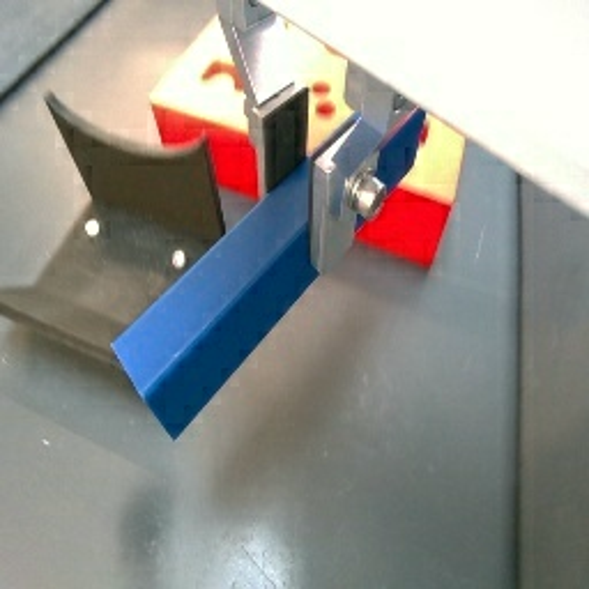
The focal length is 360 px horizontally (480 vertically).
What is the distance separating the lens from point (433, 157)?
237mm

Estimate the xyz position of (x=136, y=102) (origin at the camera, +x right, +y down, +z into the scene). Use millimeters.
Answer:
(-153, -146, 361)

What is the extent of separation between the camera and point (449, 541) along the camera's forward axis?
0.604ft

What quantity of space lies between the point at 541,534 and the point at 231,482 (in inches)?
6.19

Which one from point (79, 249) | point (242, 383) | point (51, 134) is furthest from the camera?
point (51, 134)

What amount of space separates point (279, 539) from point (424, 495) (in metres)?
0.08

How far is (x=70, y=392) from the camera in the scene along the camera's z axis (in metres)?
0.23

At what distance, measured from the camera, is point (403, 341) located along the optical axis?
23.5 centimetres

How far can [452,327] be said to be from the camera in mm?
238

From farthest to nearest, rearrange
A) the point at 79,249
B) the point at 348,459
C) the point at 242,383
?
the point at 79,249
the point at 242,383
the point at 348,459

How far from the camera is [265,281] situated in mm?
128

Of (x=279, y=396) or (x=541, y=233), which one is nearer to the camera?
(x=279, y=396)

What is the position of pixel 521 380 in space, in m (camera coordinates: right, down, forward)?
(0.140, 0.039, 0.214)

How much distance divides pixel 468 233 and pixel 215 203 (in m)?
0.19

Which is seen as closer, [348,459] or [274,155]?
[274,155]

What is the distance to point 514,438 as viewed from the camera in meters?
0.21

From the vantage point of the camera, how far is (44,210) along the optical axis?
298 mm

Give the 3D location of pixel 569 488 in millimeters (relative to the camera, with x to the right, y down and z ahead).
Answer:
(135, 70, 171)

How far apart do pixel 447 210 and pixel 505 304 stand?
0.229 feet

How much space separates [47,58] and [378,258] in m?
0.41

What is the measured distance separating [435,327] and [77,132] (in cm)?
26.6

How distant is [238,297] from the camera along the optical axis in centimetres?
12.1

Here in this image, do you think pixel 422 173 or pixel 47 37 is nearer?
pixel 422 173
